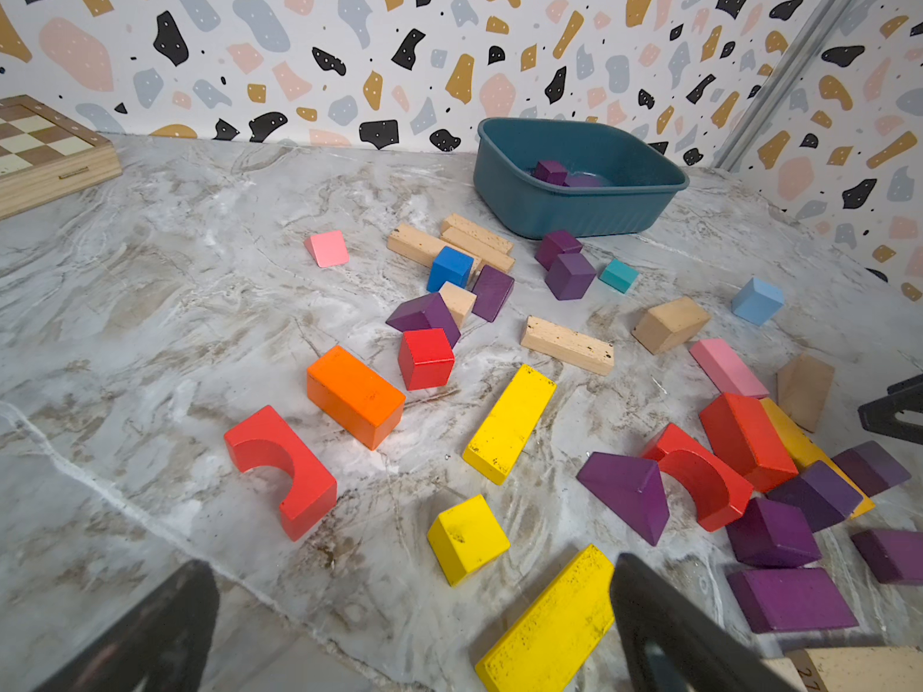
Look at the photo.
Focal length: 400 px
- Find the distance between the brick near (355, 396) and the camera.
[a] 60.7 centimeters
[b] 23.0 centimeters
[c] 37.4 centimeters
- b
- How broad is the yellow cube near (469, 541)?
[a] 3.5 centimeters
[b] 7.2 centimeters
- a
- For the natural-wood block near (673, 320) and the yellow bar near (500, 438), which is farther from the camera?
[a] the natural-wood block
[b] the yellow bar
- a
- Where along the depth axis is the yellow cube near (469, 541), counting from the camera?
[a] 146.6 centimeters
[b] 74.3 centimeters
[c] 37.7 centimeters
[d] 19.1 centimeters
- d
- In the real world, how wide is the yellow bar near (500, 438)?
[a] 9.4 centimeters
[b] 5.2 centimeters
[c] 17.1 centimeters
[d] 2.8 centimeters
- d
